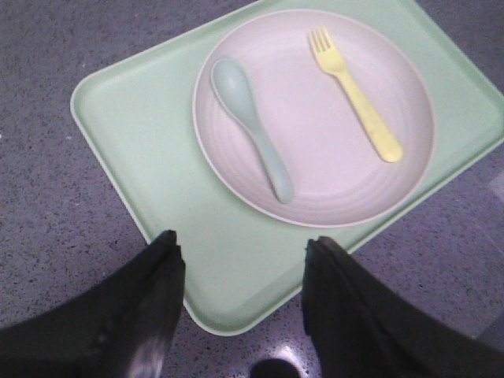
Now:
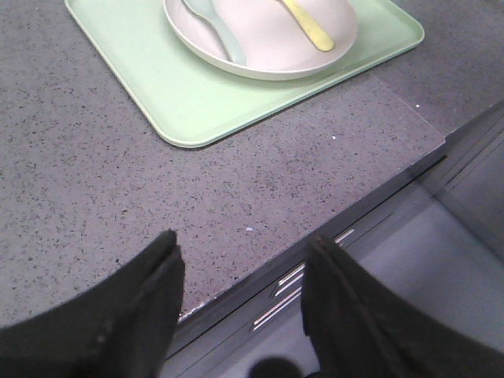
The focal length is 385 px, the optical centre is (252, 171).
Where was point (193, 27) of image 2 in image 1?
[229, 136]
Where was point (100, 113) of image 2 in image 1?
hidden
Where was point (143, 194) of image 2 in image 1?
out of view
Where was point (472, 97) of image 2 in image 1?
out of view
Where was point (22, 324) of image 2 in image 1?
on the gripper
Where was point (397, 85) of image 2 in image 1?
[474, 203]
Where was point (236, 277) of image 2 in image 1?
out of view
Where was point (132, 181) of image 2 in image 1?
out of view
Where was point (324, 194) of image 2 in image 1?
out of view
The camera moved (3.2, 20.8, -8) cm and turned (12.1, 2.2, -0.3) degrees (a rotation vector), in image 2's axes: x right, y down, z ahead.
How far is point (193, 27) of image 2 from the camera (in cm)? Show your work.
Same point in image 1: (229, 136)
Lens distortion: small
Without the rotation = (229, 136) rotated by (-12.1, -2.2, 0.3) degrees = (214, 217)
Parallax in y = 217 - 27 = 190 px
Pixels from centre = 217 - 171 = 46 px
Depth = (focal length * move down - pixels from centre * move ahead) / parallax = (385 * 20.8 - 46 * (-8)) / 190 = (8008 - (-368)) / 190 = 8376 / 190 = 44.1 cm
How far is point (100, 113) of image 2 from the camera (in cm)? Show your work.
Same point in image 1: hidden, so can't triangulate
Depth by eye ≈ 36.2 cm
